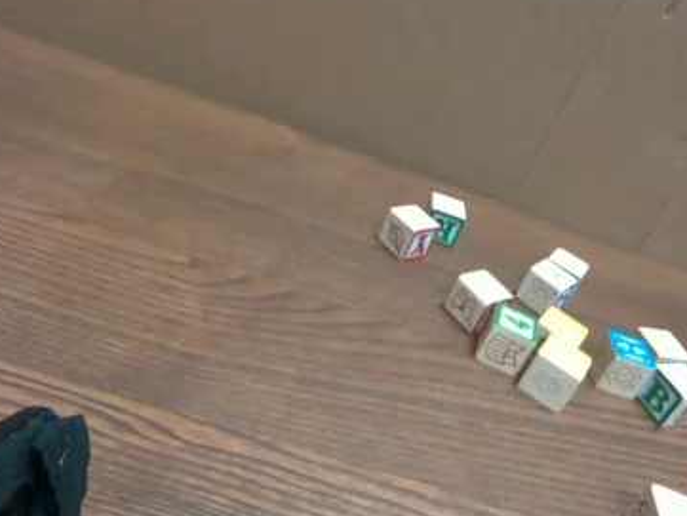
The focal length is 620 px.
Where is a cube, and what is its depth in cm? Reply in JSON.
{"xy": [408, 233], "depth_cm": 46.8}
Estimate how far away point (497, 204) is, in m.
0.631
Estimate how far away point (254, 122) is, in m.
0.603
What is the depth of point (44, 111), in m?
0.485
